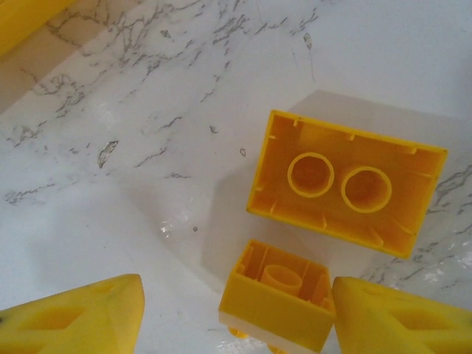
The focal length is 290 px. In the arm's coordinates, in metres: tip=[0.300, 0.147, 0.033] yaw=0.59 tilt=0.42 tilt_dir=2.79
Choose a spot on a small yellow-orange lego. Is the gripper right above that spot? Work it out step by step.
Small yellow-orange lego: pixel (279, 294)
Spot straight below the gripper: (237, 291)
Offset right in the picture ~ 0.014 m
Offset up in the picture ~ 0.005 m
Picture right, in the arm's axes = (cos(yaw), sin(yaw)) = (cos(0.59), sin(0.59)) = (0.831, 0.556)
Picture up, in the arm's axes = (-sin(yaw), cos(yaw)) = (-0.556, 0.831)
Move = offset right * picture right + offset up * picture up = 0.014 * (0.831, 0.556) + 0.005 * (-0.556, 0.831) = (0.009, 0.012) m
Target = tip + move = (0.300, 0.147) + (0.009, 0.012) = (0.309, 0.159) m
Length of the move = sqrt(0.009**2 + 0.012**2) = 0.015 m
Lined up (within 0.02 m)? 0.015 < 0.02, so yes
